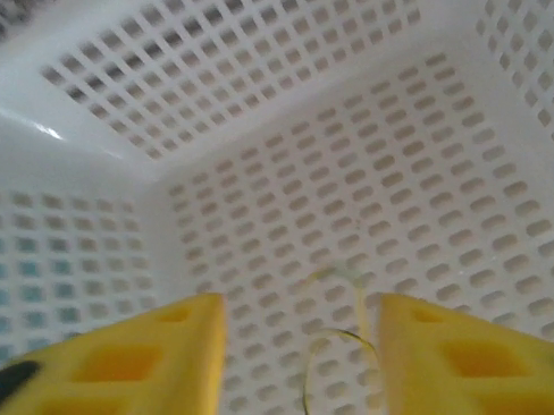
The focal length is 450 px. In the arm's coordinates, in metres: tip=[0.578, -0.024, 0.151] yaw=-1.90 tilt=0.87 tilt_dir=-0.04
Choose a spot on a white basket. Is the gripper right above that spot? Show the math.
White basket: at (391, 74)
Where the gripper would land: (385, 319)
Gap right in the picture ≈ 0.012 m
Gap up in the picture ≈ 0.120 m
Picture right, in the arm's axes = (cos(yaw), sin(yaw)) = (cos(-1.90), sin(-1.90)) = (-0.323, -0.946)
Picture up, in the arm's axes = (-sin(yaw), cos(yaw)) = (0.946, -0.323)
Move = gap right × picture right + gap up × picture up = 0.012 × (-0.323, -0.946) + 0.120 × (0.946, -0.323) = (0.110, -0.050) m
Target = tip + move = (0.578, -0.024) + (0.110, -0.050) = (0.688, -0.074) m
Distance to move = √(0.110² + (-0.050)²) = 0.121 m
Lined up (within 0.02 m)? 0.121 ≥ 0.02, so no
